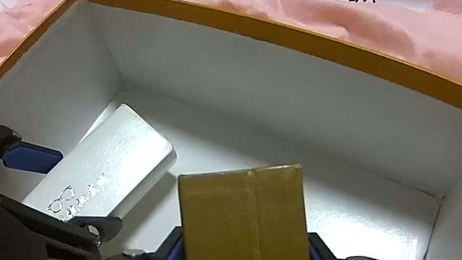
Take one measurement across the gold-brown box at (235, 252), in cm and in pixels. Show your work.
Real span ≈ 3.9 cm
Edges: (184, 257), (308, 245)
Span in pixels = √((308 − 184)² + (257 − 245)²) = 125 px
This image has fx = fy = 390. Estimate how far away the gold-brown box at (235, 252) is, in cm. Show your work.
Distance = focal length × real span / span in pixels = 390 × 3.9 / 125 = 12.2 cm
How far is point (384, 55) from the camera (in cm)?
18.7
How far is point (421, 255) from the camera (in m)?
0.237
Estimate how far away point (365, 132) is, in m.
0.240
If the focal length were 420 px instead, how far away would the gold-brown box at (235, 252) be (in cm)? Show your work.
Distance = focal length × real span / span in pixels = 420 × 3.9 / 125 = 13.1 cm
